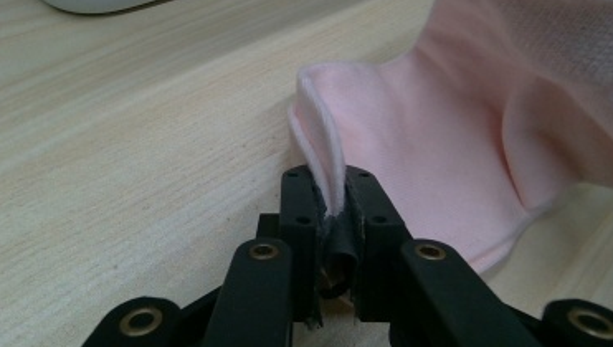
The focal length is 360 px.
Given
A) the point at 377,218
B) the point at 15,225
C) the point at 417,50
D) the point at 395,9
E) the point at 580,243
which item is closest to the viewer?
the point at 377,218

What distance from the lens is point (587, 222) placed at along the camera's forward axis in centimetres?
13.2

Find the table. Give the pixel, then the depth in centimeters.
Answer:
(109, 146), 11.9 centimeters

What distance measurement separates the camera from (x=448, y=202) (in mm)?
111

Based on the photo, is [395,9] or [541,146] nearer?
[541,146]

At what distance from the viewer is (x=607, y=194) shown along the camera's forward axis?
0.141 meters

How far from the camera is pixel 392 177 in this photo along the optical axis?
112mm

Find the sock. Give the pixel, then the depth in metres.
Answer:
(440,161), 0.120 metres

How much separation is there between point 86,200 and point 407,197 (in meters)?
0.098

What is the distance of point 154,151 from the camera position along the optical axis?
0.121 metres

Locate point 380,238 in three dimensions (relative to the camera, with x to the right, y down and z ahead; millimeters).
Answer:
(15, 13, 72)

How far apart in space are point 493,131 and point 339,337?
0.089 meters

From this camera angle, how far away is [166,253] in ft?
0.337

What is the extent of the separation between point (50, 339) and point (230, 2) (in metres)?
0.151

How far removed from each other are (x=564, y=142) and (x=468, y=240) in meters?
0.042

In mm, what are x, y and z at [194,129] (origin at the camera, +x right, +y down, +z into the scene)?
(-40, -16, 128)

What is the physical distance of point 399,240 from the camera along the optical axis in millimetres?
72

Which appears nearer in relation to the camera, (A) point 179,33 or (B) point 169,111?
(B) point 169,111

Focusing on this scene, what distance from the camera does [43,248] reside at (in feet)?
0.321
